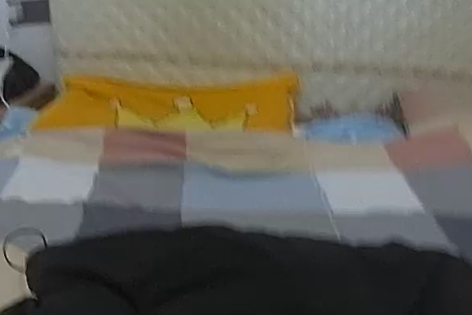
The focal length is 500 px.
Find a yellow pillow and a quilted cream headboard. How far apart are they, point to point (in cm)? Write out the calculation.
Yellow pillow: pixel (90, 99), depth ≈ 125.8 cm
Quilted cream headboard: pixel (370, 15), depth ≈ 122.3 cm
Gap across the image ≈ 77.3 cm
Depth gap = 125.8 - 122.3 = 3.5 cm
Straight-line distance = sqrt(gap across the image^2 + depth gap^2) = sqrt(77.3^2 + 3.5^2) = 77.4 cm
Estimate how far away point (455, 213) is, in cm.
83.5
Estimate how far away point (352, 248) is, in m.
0.46
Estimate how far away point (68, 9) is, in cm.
139.1
